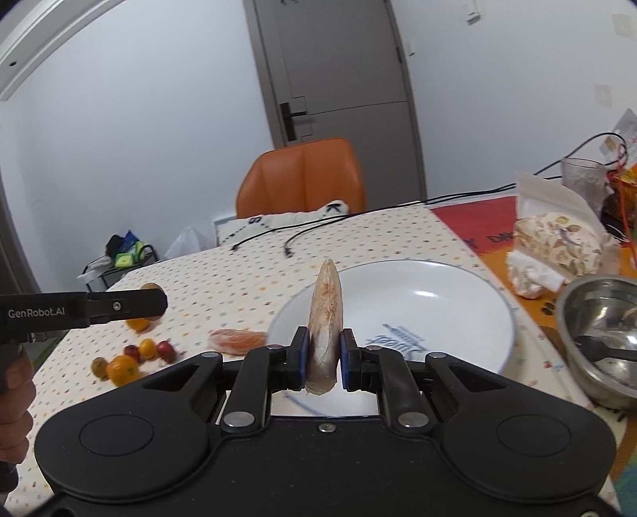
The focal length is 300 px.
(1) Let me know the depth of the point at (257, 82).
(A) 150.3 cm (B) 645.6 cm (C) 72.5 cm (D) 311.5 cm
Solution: A
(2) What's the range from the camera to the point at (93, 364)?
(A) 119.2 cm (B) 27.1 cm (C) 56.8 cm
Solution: B
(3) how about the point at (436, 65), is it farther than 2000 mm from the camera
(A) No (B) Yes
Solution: A
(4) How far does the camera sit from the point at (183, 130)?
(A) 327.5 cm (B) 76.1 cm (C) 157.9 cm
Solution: C
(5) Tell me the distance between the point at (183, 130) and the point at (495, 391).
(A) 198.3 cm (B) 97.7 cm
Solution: A
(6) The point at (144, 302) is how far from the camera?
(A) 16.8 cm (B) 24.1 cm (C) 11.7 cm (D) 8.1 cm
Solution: A
